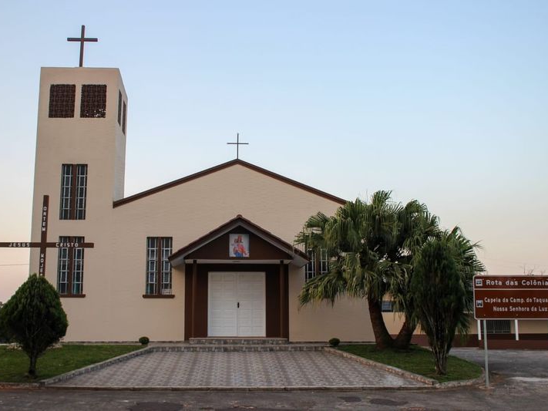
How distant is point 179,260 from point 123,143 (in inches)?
248

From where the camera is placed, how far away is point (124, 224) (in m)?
23.0

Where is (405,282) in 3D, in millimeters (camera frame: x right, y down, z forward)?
(3862, 2274, 17965)

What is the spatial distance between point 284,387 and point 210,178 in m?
11.6

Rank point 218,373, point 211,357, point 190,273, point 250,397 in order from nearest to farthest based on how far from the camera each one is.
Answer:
1. point 250,397
2. point 218,373
3. point 211,357
4. point 190,273

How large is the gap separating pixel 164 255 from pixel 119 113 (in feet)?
19.8

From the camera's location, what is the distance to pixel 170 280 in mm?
22760

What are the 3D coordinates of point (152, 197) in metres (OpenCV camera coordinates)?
(-4.70, -0.33, 23.32)

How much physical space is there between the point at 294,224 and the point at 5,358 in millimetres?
11258

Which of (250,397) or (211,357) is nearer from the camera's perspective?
(250,397)

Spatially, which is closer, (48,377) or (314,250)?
(48,377)

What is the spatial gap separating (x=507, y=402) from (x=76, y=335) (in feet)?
50.5

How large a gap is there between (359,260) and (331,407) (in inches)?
294

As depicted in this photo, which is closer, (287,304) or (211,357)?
(211,357)

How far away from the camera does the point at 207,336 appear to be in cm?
2230

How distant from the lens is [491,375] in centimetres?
1660

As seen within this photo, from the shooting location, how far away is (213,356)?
1908 cm

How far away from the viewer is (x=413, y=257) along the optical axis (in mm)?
18535

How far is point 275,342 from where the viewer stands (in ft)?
70.8

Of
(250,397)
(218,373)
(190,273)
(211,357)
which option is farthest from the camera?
(190,273)

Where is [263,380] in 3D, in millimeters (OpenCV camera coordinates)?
(-242, 4210, 14592)

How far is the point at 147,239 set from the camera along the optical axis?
23040 millimetres

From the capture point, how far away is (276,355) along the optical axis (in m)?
19.3
